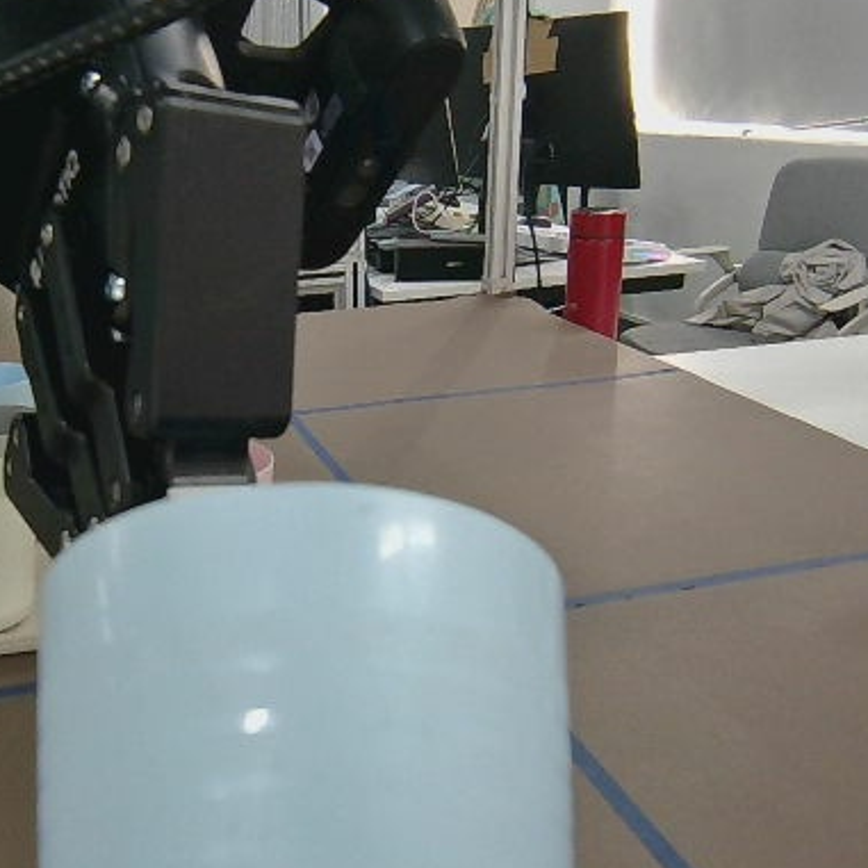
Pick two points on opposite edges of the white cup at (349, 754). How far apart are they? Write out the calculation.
Actual size ≈ 7.4 cm
Opposite edges: (39, 754), (568, 754)
Size in pixels = 568 - 39 = 529 px
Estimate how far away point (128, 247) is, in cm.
18.6
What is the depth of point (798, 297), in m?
2.655
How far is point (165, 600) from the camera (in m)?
0.139
